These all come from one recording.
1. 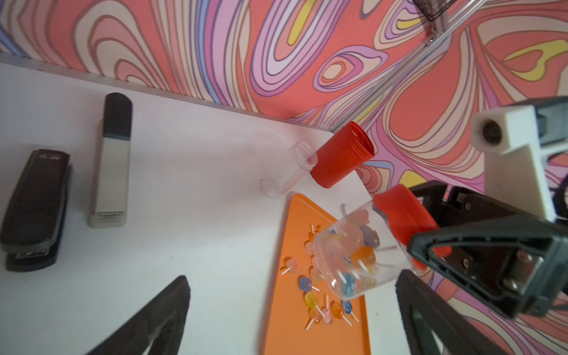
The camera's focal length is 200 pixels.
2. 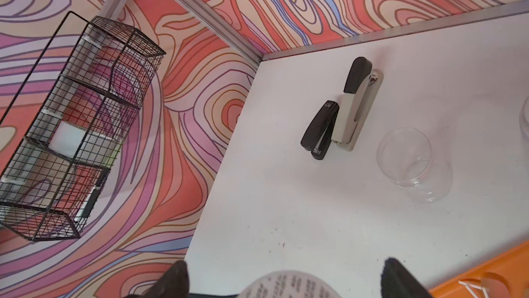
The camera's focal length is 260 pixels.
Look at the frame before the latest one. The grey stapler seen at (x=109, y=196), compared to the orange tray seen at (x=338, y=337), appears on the left side in the image.
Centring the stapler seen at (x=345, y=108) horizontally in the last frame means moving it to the left.
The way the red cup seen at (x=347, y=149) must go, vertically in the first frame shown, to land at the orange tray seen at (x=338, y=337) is down.
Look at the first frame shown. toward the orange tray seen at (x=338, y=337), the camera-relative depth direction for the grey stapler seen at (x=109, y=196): farther
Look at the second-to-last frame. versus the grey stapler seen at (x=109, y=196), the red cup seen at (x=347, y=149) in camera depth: farther
